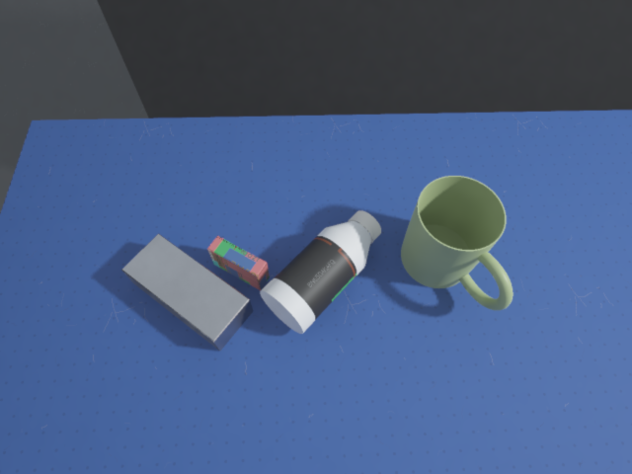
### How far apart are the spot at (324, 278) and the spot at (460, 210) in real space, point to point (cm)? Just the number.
14.6

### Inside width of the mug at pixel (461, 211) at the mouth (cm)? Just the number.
6.9

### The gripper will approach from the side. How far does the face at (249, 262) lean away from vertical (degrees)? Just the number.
90

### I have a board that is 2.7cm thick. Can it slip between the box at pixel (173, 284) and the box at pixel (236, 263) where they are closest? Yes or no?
no

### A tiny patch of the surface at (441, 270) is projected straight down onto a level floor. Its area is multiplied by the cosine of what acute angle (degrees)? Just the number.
88

